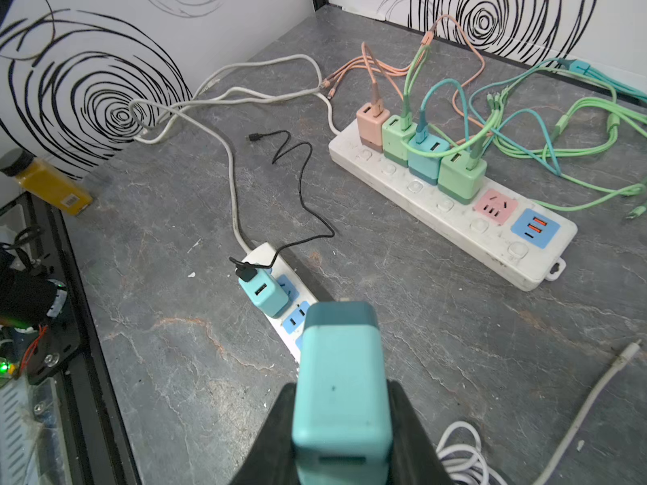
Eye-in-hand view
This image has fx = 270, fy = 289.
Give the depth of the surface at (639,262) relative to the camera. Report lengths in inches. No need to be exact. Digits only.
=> 10
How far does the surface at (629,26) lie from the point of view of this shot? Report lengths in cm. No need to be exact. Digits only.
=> 33
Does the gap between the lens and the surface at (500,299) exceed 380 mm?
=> No
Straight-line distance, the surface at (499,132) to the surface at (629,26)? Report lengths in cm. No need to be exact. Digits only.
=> 22
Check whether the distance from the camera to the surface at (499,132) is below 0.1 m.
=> No
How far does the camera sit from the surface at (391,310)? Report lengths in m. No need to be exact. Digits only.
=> 0.29
